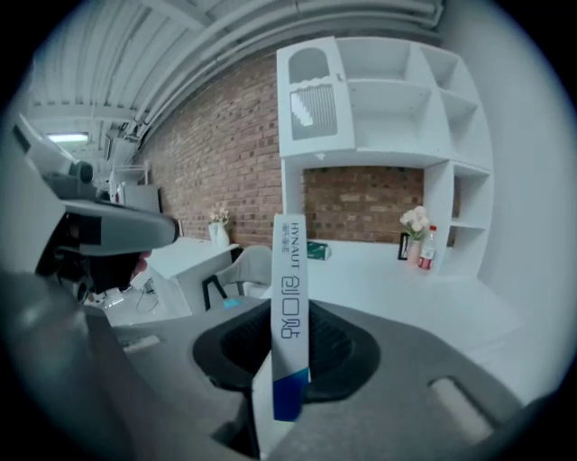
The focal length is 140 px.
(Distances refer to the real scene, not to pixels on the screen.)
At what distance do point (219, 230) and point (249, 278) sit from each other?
1.528ft

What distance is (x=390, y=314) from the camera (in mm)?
319

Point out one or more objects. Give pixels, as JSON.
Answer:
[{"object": "slim box", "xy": [290, 296]}]

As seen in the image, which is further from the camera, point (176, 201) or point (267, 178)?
point (176, 201)

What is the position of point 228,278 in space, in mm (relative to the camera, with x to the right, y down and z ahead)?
(-443, 375, 919)

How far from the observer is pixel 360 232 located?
0.797 m

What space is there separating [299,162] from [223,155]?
2.655 ft

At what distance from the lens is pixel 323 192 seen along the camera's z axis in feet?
2.720

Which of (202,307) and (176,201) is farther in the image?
(176,201)

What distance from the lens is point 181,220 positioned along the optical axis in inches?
57.79

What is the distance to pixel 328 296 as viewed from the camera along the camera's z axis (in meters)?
0.443

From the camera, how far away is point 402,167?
2.030 feet

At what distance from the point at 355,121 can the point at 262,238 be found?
1.010m

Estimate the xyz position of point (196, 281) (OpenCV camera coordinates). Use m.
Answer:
(-0.603, 0.353, 0.761)

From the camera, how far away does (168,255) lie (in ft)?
2.984

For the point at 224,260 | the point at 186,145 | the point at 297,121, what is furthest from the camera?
the point at 186,145

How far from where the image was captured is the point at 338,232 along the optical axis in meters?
0.847

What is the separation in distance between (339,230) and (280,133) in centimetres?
64.7
